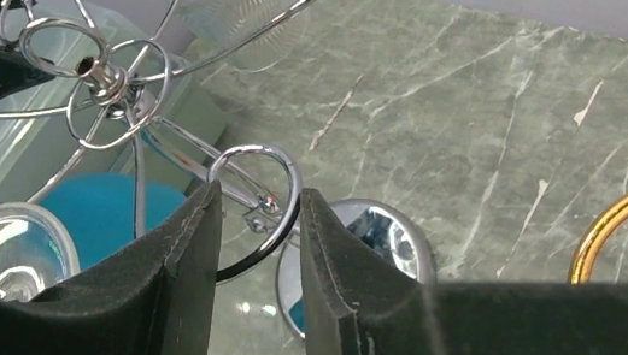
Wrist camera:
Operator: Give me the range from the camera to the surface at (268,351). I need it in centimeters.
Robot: 49.5 centimeters
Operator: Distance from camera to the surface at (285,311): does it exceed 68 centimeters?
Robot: No
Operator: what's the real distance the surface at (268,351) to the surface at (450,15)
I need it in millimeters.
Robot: 399 millimeters
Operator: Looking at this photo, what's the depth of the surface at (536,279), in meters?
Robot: 0.434 meters
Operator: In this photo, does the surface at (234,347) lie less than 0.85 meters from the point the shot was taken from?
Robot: Yes
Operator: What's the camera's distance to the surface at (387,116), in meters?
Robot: 0.552 meters
